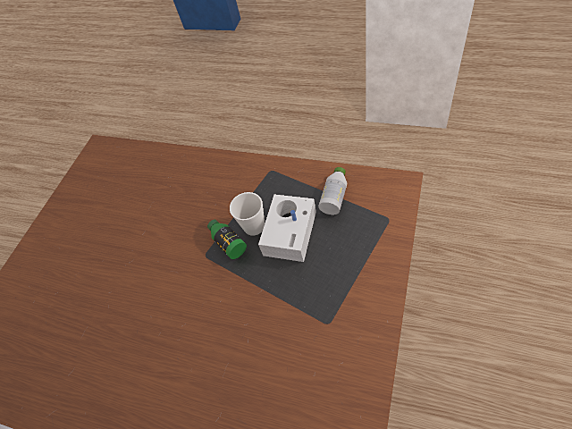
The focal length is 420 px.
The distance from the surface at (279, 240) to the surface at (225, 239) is 5.3 inches.
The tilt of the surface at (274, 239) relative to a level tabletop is 0 deg.
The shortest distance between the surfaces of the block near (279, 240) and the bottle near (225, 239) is 1.7 inches.
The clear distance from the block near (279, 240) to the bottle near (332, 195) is 0.4 inches.
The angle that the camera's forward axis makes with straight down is 35 deg.
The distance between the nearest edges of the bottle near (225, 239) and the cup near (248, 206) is 0.8 inches.
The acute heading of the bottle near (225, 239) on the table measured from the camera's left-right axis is 49 deg.
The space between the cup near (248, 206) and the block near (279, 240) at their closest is 0.4 inches.
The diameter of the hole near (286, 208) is 2.0 inches.
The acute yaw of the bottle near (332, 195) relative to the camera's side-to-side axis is 73 deg.
